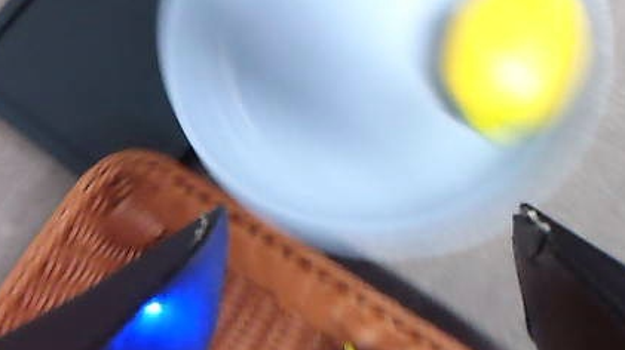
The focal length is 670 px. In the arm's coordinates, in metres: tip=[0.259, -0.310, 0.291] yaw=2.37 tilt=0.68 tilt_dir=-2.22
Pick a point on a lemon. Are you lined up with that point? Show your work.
Lemon: at (517, 40)
Going straight down, the gripper lands at: (421, 286)
Gap right in the image ≈ 0.049 m
Gap up in the image ≈ 0.091 m
Image right, in the arm's axes = (cos(yaw), sin(yaw)) = (cos(2.37), sin(2.37)) = (-0.717, 0.697)
Image up, in the arm's axes = (-sin(yaw), cos(yaw)) = (-0.697, -0.717)
Move = gap right × image right + gap up × image up = 0.049 × (-0.717, 0.697) + 0.091 × (-0.697, -0.717) = (-0.099, -0.031) m
New position = tip + move = (0.259, -0.310) + (-0.099, -0.031) = (0.160, -0.341) m
Distance to move = √((-0.099)² + (-0.031)²) = 0.104 m
Lined up (within 0.02 m)? 0.104 ≥ 0.02, so no
